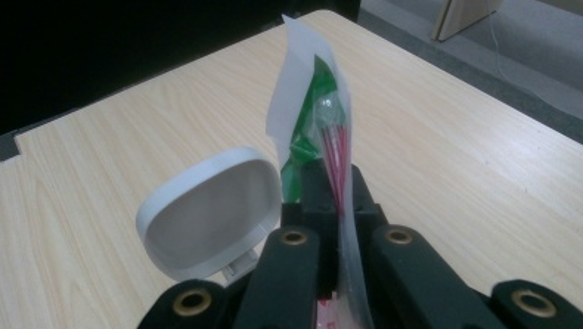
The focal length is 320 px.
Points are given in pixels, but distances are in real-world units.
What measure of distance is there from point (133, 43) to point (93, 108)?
34.1 cm

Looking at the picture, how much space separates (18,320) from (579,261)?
0.501m

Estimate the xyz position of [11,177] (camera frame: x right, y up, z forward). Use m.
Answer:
(-0.318, -0.015, 0.365)

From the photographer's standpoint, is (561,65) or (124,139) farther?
(561,65)

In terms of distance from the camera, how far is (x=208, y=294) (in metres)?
0.059

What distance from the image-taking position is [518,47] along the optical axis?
153.4cm

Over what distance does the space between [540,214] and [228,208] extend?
12.94 inches

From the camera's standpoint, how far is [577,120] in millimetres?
1241

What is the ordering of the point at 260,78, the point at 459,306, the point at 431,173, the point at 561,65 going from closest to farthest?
1. the point at 459,306
2. the point at 431,173
3. the point at 260,78
4. the point at 561,65

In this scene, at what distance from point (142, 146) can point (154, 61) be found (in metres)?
0.452

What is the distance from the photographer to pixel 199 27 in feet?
2.579

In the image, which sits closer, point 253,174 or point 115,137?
point 253,174

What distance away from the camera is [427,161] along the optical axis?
36.7 centimetres

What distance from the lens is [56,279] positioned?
0.961 ft

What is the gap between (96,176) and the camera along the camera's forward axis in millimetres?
363

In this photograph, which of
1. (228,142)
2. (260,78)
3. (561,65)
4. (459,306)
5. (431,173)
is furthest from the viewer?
(561,65)

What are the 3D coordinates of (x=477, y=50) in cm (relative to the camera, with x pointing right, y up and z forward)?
(89.8, 54.9, 152.3)

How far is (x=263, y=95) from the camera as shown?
0.441 metres

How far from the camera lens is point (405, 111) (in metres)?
0.418

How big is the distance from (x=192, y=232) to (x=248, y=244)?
0.046 metres

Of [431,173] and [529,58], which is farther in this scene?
[529,58]

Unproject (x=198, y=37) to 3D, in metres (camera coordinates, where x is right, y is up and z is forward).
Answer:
(-0.231, 0.315, 0.794)

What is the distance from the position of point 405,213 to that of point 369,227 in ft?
0.870
